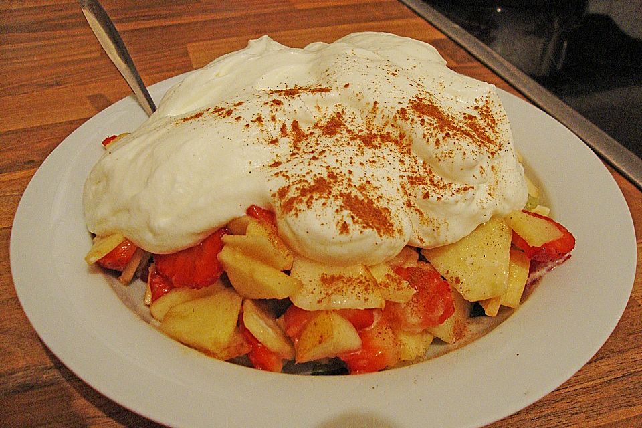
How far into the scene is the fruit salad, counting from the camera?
about 25.2 cm
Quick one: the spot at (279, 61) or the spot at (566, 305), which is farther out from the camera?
the spot at (279, 61)
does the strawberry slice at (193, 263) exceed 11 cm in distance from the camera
yes
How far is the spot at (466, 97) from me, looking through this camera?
about 30.4 cm
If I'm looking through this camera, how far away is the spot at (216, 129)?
about 27.1 cm
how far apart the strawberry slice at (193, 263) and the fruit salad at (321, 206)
about 5.5 cm
